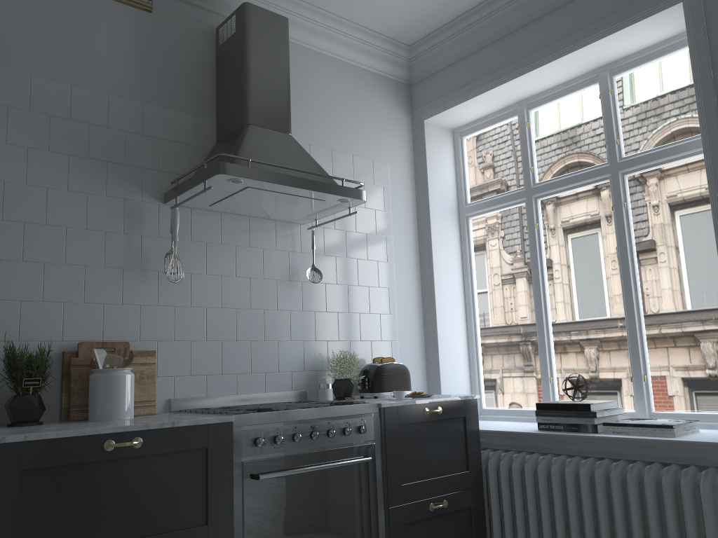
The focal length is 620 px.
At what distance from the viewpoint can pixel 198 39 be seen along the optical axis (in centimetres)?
332

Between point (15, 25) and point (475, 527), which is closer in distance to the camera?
point (15, 25)

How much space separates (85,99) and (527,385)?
2949mm

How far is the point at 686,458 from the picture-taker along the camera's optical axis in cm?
269

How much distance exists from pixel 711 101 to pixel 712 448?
1535 millimetres

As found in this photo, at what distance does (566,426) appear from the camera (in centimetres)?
318

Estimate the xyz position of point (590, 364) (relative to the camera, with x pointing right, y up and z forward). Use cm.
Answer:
(133, -55, 357)

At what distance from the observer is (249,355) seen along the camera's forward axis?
323 cm

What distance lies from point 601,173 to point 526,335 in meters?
1.08

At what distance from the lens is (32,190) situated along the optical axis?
8.76 feet

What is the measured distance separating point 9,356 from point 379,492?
1667 millimetres

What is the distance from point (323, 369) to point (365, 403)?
26.2 inches

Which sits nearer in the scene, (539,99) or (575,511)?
(575,511)

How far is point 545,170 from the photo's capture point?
3899mm

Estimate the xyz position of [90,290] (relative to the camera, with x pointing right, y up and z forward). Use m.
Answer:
(-1.19, -0.09, 2.76)

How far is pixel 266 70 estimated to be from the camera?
3181 millimetres

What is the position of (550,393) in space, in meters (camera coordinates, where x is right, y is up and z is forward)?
(1.14, -0.74, 3.72)

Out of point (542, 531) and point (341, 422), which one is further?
point (542, 531)

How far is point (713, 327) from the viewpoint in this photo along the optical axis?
10.1ft

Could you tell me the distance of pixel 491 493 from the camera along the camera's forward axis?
3.31 metres

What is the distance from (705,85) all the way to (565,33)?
873 mm

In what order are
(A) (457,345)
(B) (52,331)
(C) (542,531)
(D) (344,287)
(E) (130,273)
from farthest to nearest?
1. (A) (457,345)
2. (D) (344,287)
3. (C) (542,531)
4. (E) (130,273)
5. (B) (52,331)

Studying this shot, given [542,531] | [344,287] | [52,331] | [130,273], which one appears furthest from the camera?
[344,287]
